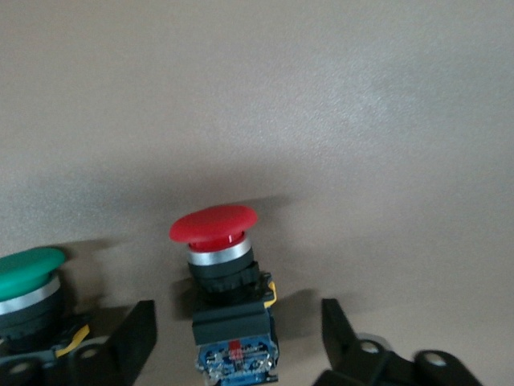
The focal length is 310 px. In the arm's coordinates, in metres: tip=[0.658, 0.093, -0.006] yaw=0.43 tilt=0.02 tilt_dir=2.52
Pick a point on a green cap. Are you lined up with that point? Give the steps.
Green cap: at (28, 269)
Going straight down, the gripper lands at: (238, 307)
Offset right in the picture ~ -0.089 m
Offset up in the picture ~ 0.031 m
Picture right, in the arm's axes = (cos(yaw), sin(yaw)) = (cos(0.43), sin(0.43)) = (0.909, 0.417)
Picture up, in the arm's axes = (-sin(yaw), cos(yaw)) = (-0.417, 0.909)
Move = offset right * picture right + offset up * picture up = -0.089 * (0.909, 0.417) + 0.031 * (-0.417, 0.909) = (-0.094, -0.009) m
Target = tip + move = (0.658, 0.093) + (-0.094, -0.009) = (0.564, 0.084) m
Distance to move = sqrt((-0.094)**2 + (-0.009)**2) = 0.094 m
Lined up (within 0.02 m)? 0.094 >= 0.02, so no
